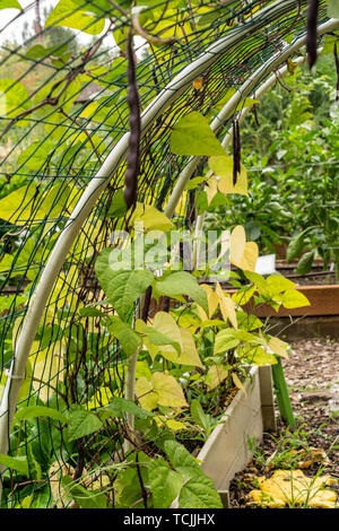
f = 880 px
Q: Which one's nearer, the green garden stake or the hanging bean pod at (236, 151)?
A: the hanging bean pod
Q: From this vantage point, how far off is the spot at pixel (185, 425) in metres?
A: 2.88 m
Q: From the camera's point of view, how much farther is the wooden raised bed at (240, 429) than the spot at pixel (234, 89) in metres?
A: 0.65 m
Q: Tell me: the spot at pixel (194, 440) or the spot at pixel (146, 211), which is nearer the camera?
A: the spot at pixel (146, 211)
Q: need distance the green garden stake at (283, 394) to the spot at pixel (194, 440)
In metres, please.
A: 0.72 m
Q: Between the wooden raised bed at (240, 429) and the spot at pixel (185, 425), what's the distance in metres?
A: 0.33 m
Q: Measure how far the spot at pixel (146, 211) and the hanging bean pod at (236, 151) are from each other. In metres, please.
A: 0.30 m
